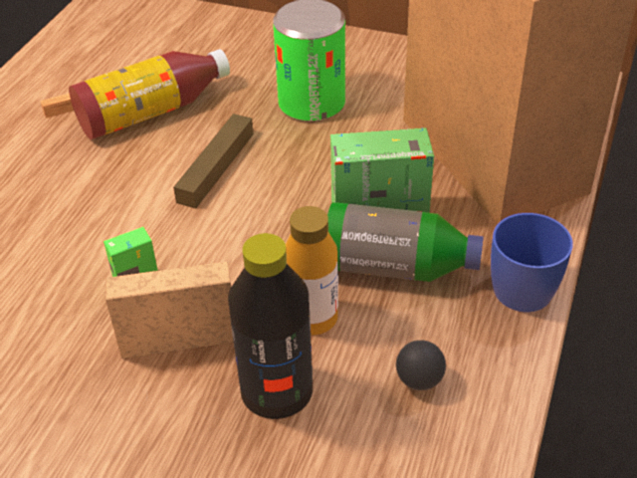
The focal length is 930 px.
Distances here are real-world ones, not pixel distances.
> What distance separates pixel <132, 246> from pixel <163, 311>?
8.0 centimetres
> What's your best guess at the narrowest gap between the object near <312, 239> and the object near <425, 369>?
7.0 centimetres
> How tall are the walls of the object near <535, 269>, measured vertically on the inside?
5.7 centimetres
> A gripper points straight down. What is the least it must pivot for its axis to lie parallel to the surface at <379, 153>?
89 deg
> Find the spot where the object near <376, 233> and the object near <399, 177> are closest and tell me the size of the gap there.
0.5 centimetres
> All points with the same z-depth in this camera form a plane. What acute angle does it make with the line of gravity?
44 deg
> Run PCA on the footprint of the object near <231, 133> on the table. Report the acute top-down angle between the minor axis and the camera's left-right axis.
25 deg
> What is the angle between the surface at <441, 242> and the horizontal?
46 deg
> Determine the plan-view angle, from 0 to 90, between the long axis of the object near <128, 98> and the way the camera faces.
59 deg
